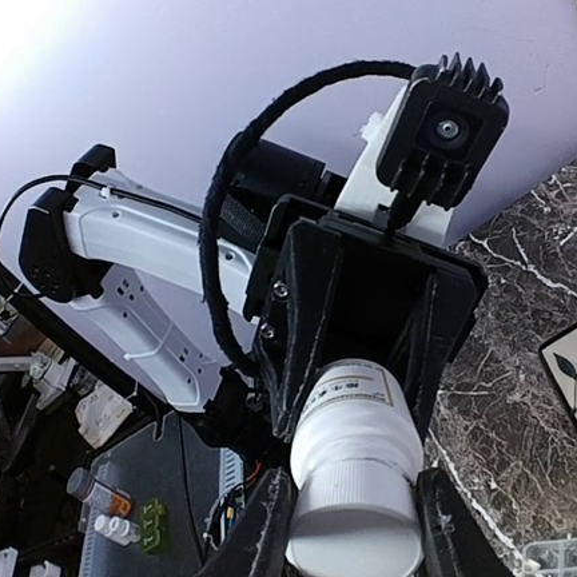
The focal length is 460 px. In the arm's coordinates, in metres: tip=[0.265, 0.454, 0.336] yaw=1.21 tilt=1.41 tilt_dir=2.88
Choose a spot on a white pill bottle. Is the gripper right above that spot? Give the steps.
White pill bottle: pixel (355, 444)
Going straight down, the gripper lands at: (355, 489)
Error right in the image ≈ 0.005 m
Error up in the image ≈ 0.007 m
Image right, in the arm's axes = (cos(yaw), sin(yaw)) = (cos(1.21), sin(1.21)) = (0.353, 0.936)
Image up, in the arm's axes = (-sin(yaw), cos(yaw)) = (-0.936, 0.353)
Move = error right × image right + error up × image up = 0.005 × (0.353, 0.936) + 0.007 × (-0.936, 0.353) = (-0.005, 0.007) m
Target = tip + move = (0.265, 0.454) + (-0.005, 0.007) = (0.260, 0.461) m
Length of the move = √((-0.005)² + 0.007²) = 0.009 m
Lined up (within 0.02 m)? 0.009 < 0.02, so yes
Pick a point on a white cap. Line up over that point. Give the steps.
White cap: pixel (355, 522)
Going straight down, the gripper lands at: (355, 489)
Error right in the image ≈ 0.006 m
Error up in the image ≈ -0.013 m
Image right, in the arm's axes = (cos(yaw), sin(yaw)) = (cos(1.21), sin(1.21)) = (0.353, 0.936)
Image up, in the arm's axes = (-sin(yaw), cos(yaw)) = (-0.936, 0.353)
Move = error right × image right + error up × image up = 0.006 × (0.353, 0.936) + (-0.013) × (-0.936, 0.353) = (0.014, 0.001) m
Target = tip + move = (0.265, 0.454) + (0.014, 0.001) = (0.279, 0.455) m
Length of the move = √(0.014² + 0.001²) = 0.014 m
Lined up to begin with (within 0.02 m)? 0.014 < 0.02, so yes
